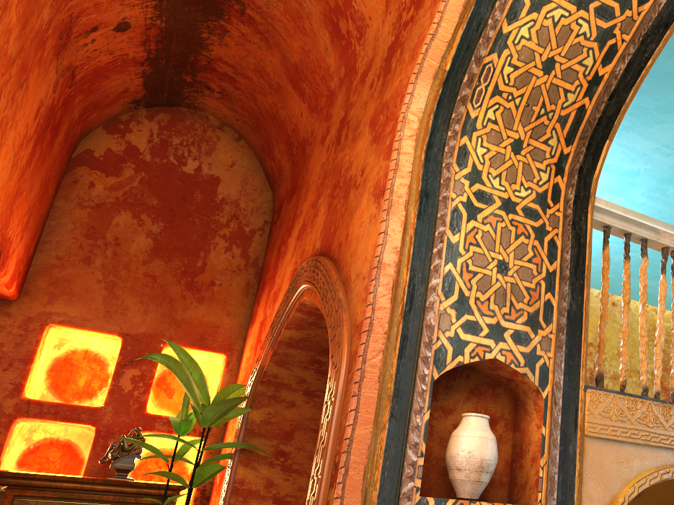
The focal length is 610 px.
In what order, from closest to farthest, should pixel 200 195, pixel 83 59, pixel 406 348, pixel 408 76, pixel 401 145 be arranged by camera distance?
pixel 406 348
pixel 401 145
pixel 408 76
pixel 83 59
pixel 200 195

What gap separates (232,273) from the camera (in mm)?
7173

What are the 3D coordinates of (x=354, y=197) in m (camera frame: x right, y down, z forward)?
(0.11, -0.34, 3.98)

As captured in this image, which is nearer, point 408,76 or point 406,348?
point 406,348

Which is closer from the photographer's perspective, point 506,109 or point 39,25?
point 506,109

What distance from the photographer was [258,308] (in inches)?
263

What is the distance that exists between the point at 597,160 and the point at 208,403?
13.1ft

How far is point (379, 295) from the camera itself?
9.21 feet

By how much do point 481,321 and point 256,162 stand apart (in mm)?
5187

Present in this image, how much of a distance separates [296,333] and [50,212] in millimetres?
3158

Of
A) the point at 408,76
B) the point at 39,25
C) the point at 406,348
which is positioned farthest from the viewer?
the point at 39,25

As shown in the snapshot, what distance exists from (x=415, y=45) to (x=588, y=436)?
7.80 feet

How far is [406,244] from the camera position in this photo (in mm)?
2906

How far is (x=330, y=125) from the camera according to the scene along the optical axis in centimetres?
542

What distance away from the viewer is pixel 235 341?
696 centimetres

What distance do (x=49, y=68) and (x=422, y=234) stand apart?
3.63 meters

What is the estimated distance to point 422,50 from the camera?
308cm

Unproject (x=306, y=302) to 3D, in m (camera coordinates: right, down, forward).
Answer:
(-0.21, 0.38, 4.75)

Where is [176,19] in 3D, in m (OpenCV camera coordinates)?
(-1.40, -2.06, 6.05)

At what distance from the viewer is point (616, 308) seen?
869 cm

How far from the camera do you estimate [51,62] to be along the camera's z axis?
17.3 feet

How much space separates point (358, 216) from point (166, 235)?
384cm
